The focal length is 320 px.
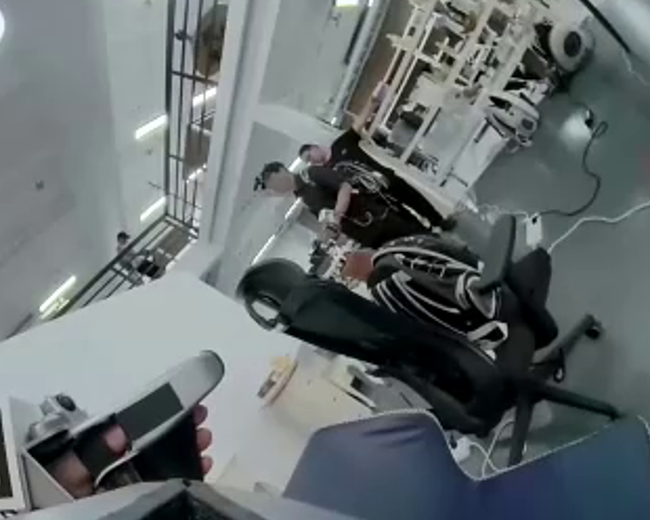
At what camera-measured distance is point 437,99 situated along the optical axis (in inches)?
126.09

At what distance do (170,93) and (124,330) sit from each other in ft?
10.738

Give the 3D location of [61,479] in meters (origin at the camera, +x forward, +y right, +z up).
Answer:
(0.098, -0.128, -0.114)

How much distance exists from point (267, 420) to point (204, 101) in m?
3.802

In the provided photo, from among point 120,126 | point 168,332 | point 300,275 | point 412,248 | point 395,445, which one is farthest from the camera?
point 120,126

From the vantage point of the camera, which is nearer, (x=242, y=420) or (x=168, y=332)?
(x=242, y=420)

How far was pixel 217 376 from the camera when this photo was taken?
0.174 meters

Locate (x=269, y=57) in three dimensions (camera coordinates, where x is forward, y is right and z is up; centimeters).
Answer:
(310.2, -41.3, 207.7)

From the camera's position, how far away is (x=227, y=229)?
4605 millimetres

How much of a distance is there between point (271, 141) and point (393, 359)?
3985 millimetres

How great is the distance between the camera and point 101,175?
454.5cm

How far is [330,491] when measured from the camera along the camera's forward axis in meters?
0.505

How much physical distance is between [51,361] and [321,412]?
204.3 centimetres

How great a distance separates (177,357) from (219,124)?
274.2 centimetres

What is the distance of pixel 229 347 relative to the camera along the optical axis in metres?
2.424

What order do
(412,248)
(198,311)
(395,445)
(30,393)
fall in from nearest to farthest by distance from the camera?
(395,445), (412,248), (30,393), (198,311)

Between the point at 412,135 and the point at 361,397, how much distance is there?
2523 mm

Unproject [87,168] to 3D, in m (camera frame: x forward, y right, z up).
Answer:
(4.237, -3.721, 1.743)

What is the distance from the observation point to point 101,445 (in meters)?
0.125

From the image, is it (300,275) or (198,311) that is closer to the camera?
(300,275)

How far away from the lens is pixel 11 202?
10.277 feet

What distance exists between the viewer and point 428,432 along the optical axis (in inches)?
24.97

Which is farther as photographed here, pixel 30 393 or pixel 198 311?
pixel 198 311
